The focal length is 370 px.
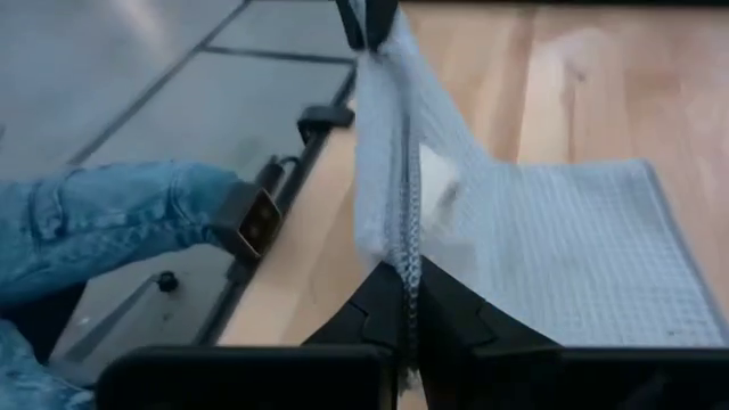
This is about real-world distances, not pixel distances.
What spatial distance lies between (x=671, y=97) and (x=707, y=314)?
0.224 meters

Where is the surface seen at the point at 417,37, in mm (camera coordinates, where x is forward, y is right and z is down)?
(475, 66, -219)

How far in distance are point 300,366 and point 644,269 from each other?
30.1cm

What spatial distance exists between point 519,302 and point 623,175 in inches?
5.98

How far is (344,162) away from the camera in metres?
0.359

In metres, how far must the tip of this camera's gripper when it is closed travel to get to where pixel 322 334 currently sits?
0.051

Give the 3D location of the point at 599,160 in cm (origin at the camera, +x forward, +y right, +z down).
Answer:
(32.0, 20.4, -4.0)

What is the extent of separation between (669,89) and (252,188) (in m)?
0.407

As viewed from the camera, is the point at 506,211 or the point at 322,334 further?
the point at 506,211

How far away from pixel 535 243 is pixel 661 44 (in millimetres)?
310

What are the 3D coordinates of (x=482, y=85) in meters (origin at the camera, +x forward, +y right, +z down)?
(0.400, 0.126, -0.131)

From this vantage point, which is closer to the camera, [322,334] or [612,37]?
[322,334]

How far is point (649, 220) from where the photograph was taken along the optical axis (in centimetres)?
27.9

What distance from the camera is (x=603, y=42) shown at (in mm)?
417

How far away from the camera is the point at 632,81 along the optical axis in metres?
0.374

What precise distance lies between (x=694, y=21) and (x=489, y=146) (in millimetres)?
311

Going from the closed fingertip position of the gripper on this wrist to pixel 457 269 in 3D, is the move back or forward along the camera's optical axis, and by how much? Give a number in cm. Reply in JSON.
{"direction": "forward", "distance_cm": 15.7}

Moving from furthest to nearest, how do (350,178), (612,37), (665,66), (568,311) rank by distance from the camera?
(612,37) > (665,66) > (350,178) > (568,311)

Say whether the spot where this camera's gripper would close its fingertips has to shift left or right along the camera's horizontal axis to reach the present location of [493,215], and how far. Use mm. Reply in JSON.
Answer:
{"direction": "right", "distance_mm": 92}

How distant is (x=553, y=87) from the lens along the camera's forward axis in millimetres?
384

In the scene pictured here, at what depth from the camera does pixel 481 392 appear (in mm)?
54

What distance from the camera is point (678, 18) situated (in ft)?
1.396

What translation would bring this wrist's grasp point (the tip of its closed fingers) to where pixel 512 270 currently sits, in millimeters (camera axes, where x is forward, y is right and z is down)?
(158, 95, 28)

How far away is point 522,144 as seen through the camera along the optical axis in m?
0.342

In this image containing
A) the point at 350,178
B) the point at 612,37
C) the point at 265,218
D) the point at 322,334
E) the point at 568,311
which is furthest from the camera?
the point at 612,37

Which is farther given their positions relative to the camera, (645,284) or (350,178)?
(350,178)

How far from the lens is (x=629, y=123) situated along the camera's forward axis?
0.340m
